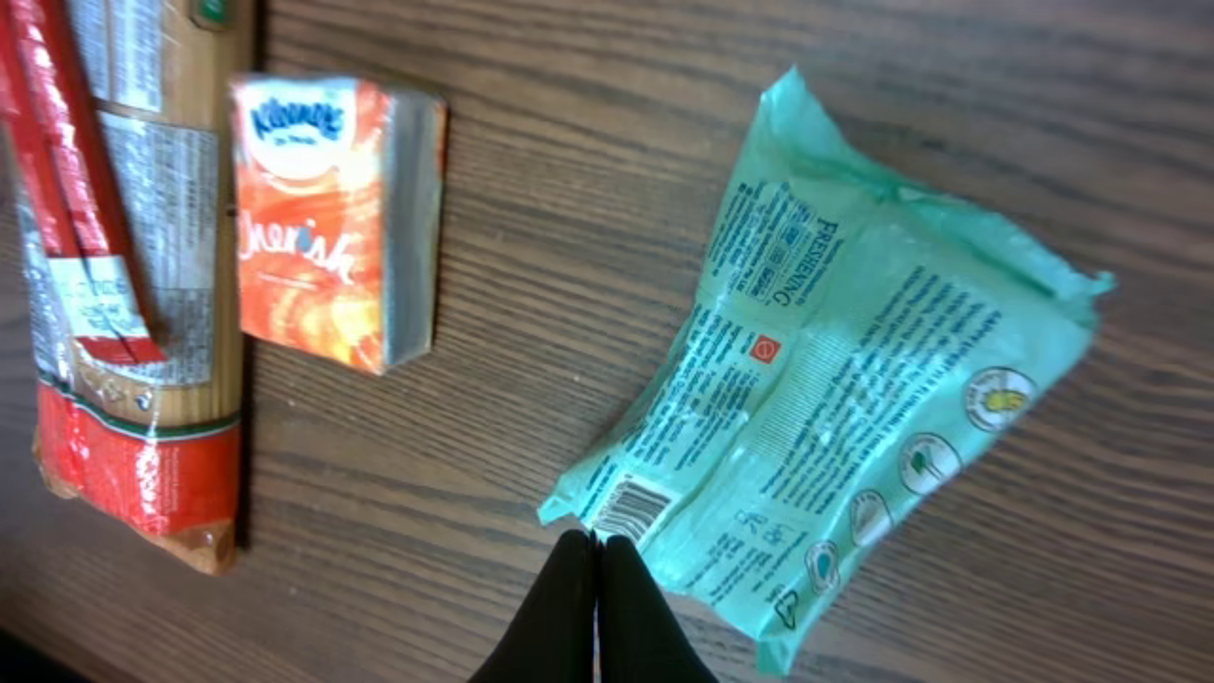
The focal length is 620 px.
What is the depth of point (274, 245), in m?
0.163
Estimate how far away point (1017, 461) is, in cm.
14.3
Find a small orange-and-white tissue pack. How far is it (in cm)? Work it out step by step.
Pixel: (338, 135)
Edges: (322, 353), (341, 79)
Span in the image = √((341 − 322)² + (353 − 79)²) = 275 px
Real span ≈ 7.2 cm
Distance from the camera = focal length × real span / span in the image = 620 × 7.2 / 275 = 16.2 cm
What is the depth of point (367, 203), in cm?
15.4
